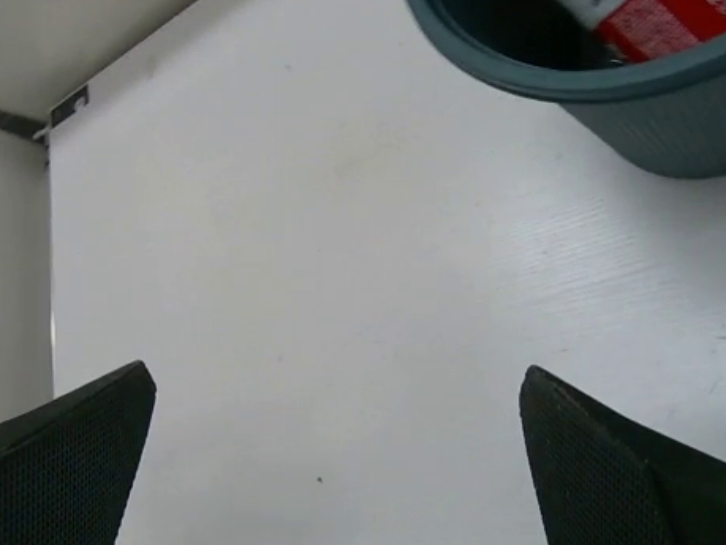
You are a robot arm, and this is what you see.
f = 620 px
the surface at (249, 60) vs the surface at (684, 5), which is further away
the surface at (249, 60)
the surface at (503, 270) vs the surface at (46, 291), which is further away
the surface at (46, 291)
the surface at (462, 109) vs the surface at (65, 277), which is further away
the surface at (65, 277)
Looking at this photo, what's the depth of the surface at (184, 199)?
about 0.787 m
So how far is the surface at (46, 291) from the surface at (184, 199)?
about 0.382 m
Based on this photo, what's the distance between the surface at (65, 277) and the surface at (503, 270)?
about 0.697 m
If you stretched a string from the surface at (684, 5) straight to the surface at (249, 60), how long would it be?
about 0.548 m
